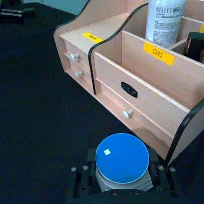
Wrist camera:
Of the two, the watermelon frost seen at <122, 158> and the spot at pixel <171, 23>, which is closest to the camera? The watermelon frost seen at <122, 158>.
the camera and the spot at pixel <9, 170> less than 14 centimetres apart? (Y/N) N.
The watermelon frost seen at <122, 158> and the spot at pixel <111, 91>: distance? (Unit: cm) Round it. 13 centimetres.
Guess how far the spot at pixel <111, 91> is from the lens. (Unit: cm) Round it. 26 centimetres.
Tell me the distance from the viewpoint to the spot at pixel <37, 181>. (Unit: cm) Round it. 21 centimetres.
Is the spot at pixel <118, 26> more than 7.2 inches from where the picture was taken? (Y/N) Y.
